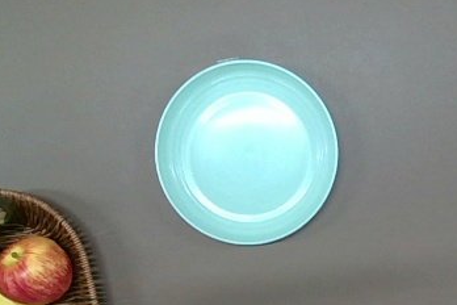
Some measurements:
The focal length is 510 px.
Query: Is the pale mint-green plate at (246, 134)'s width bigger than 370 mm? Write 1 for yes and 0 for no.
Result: 0
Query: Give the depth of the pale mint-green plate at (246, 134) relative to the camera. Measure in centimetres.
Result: 56.6 cm
